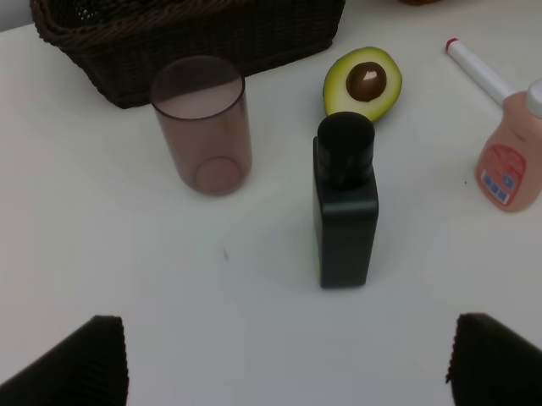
- depth at the spot at (452, 17): 57.9 cm.
- the spot at (152, 49) depth (from camera): 44.5 cm.
- the spot at (262, 136) z distance from camera: 47.5 cm.
- the spot at (44, 158) or the spot at (520, 293) in front: The spot at (520, 293).
- the spot at (255, 41) camera distance: 48.7 cm.
